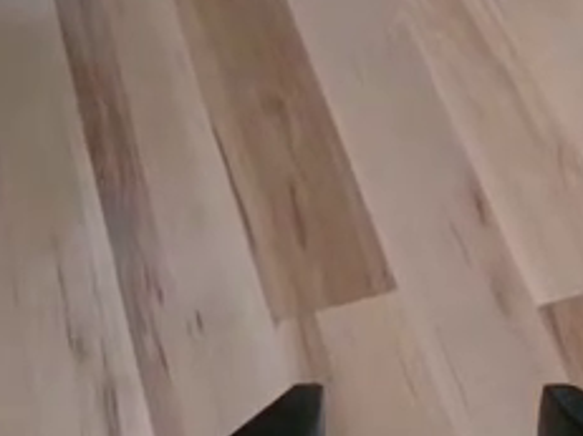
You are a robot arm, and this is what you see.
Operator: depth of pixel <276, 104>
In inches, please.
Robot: 12.3
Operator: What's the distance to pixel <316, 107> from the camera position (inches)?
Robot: 12.4
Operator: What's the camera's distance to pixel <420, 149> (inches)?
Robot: 12.0
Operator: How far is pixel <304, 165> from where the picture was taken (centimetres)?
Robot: 30.0
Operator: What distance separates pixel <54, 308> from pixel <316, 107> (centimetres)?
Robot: 12.0
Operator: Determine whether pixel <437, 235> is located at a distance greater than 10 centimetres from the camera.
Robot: Yes
